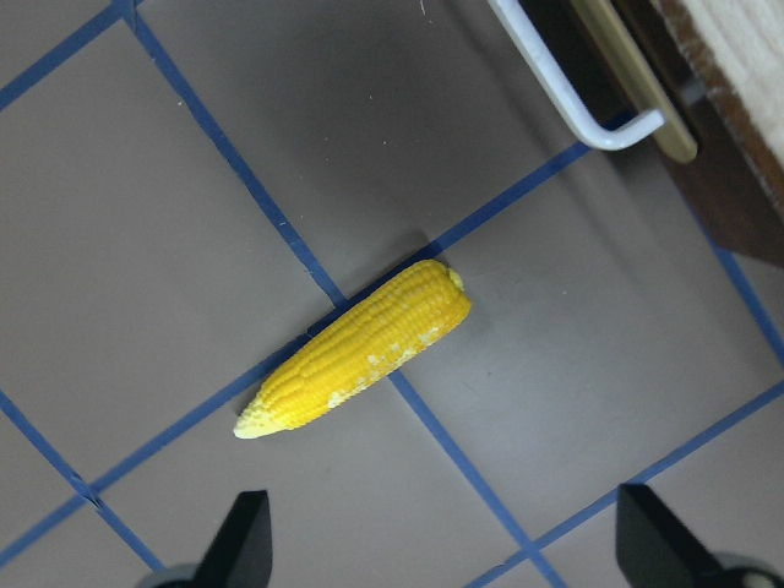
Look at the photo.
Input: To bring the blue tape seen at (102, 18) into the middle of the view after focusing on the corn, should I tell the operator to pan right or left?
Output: left
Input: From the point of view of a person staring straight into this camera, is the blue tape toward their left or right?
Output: right
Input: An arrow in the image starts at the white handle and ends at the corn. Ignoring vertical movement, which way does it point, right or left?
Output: left
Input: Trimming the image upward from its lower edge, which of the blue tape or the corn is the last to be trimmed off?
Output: the blue tape
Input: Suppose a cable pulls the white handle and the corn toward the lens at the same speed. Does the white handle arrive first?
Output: yes
